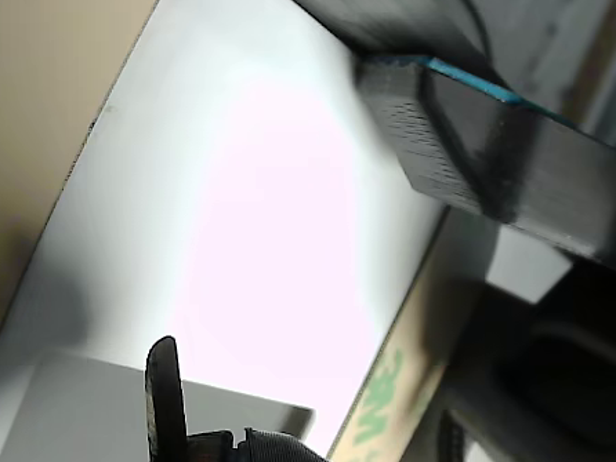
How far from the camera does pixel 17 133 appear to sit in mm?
116

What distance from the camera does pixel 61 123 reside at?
0.12 meters

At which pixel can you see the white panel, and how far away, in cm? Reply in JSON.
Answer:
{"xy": [267, 228], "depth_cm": 16.3}

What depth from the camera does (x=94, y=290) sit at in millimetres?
137

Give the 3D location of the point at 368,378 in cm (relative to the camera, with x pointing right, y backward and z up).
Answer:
(1.3, -20.6, -3.2)

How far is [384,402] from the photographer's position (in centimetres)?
21.4

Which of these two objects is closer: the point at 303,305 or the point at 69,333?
the point at 69,333

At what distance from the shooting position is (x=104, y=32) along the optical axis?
121mm

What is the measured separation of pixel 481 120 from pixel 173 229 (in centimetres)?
5.0

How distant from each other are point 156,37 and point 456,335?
12.7cm

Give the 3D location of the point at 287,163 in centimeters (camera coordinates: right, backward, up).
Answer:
(-0.3, -16.1, 1.1)

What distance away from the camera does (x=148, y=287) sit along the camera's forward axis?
145 millimetres

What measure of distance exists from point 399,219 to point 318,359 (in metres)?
0.03

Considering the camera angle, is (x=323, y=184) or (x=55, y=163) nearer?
(x=55, y=163)

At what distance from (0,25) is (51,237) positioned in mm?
33

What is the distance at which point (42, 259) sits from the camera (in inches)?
5.00

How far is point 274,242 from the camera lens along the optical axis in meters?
0.17
